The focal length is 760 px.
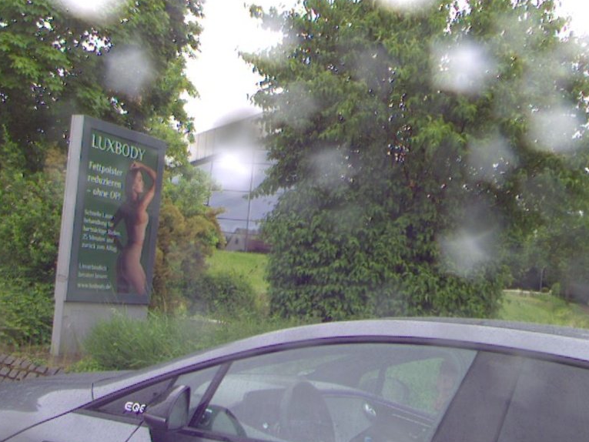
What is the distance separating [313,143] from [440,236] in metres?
1.60

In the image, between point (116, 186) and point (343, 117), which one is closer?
point (343, 117)

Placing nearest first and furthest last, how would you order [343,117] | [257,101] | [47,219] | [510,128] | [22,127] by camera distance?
1. [510,128]
2. [343,117]
3. [257,101]
4. [47,219]
5. [22,127]

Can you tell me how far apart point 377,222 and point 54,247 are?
4.44 meters

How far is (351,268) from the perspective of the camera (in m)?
7.34

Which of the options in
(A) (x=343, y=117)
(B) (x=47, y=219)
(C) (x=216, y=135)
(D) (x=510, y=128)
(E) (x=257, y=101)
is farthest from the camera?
(C) (x=216, y=135)

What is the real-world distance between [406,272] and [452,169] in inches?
41.7

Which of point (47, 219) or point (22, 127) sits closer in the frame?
point (47, 219)

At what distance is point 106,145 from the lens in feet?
27.6

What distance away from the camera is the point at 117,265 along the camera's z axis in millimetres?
8630

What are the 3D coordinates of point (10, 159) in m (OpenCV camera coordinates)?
(-3.84, -0.80, 10.21)

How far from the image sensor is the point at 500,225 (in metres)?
8.12

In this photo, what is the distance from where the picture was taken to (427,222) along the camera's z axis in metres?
7.75

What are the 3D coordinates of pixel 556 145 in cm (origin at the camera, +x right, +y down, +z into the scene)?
(257, -70, 765)

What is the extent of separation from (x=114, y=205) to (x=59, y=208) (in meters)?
1.60

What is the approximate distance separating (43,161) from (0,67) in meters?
1.58

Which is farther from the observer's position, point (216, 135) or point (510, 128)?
point (216, 135)

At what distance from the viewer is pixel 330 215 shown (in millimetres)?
7520

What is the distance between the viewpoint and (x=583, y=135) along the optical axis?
28.0ft

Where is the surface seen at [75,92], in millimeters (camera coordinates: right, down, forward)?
(-3119, -1747, 10889)

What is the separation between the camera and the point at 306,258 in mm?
7576

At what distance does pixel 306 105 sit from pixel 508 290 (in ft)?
9.61

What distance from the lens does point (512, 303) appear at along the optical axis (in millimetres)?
8185
